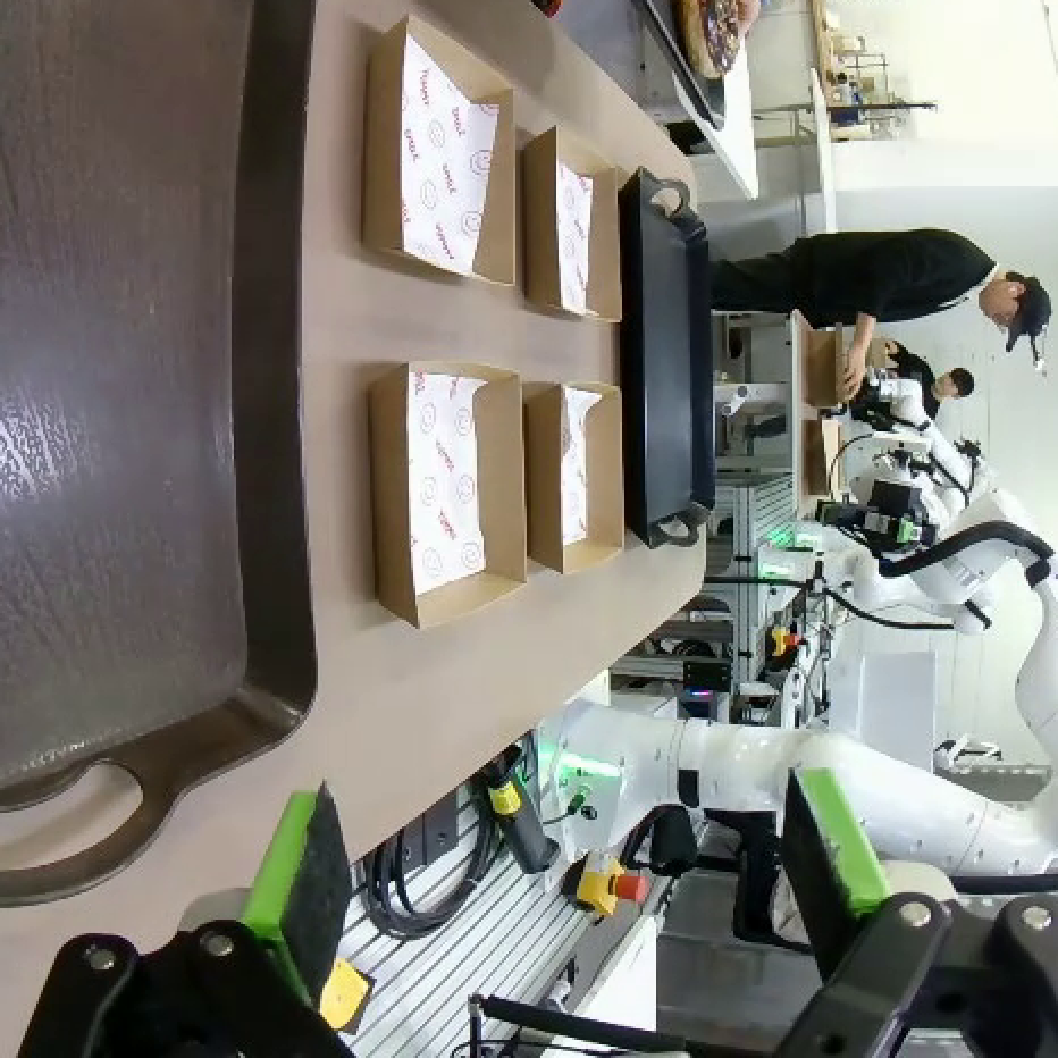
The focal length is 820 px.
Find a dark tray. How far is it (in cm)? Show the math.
Pixel: (668, 364)
Opposite edges: (661, 182), (672, 543)
Span in pixels = √((672 - 661)² + (543 - 182)²) = 361 px
True span ≈ 41.8 cm
Depth = focal length × true span / span in pixels = 820 × 41.8 / 361 = 94.9 cm
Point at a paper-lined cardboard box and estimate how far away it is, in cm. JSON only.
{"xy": [557, 207], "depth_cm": 58.9}
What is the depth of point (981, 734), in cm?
346.8
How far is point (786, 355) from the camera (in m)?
2.557
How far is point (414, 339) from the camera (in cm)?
46.6
